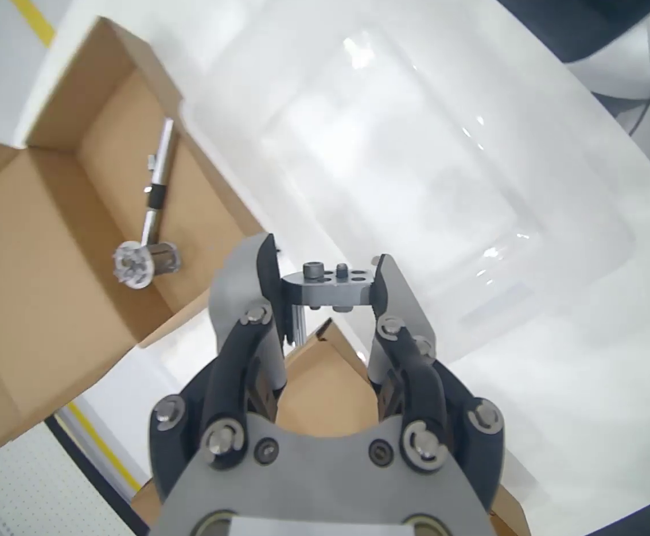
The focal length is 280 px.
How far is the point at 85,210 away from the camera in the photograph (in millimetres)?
346

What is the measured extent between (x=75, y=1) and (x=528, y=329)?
2.290 feet

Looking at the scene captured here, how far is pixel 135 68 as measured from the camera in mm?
315

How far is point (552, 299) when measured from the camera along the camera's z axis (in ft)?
0.86

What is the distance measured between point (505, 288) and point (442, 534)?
0.27 m

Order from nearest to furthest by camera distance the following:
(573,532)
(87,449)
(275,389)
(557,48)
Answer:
1. (275,389)
2. (573,532)
3. (557,48)
4. (87,449)

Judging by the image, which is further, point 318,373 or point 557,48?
point 557,48

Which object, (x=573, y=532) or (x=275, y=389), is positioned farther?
(x=573, y=532)

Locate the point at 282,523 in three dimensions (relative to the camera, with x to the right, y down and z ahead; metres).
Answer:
(-0.008, 0.049, 0.050)

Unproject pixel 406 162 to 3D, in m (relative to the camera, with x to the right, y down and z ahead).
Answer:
(0.080, -0.103, 0.268)

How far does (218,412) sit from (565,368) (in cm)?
34.1

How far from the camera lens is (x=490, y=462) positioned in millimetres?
64

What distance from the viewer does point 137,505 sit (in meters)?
0.38

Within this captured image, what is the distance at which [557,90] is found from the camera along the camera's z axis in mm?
222

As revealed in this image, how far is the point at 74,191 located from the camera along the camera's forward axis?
1.127 ft

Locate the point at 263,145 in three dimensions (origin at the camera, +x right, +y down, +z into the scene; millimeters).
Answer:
(-68, -136, 297)

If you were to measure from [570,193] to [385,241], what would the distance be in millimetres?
167

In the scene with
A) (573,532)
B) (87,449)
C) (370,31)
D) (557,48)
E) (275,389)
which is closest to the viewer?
(275,389)

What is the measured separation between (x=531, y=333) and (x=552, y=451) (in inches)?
5.64

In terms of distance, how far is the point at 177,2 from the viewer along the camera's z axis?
0.28m

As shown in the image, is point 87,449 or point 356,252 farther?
point 87,449

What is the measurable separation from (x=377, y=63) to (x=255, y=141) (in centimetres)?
14.6

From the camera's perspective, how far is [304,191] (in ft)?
0.97
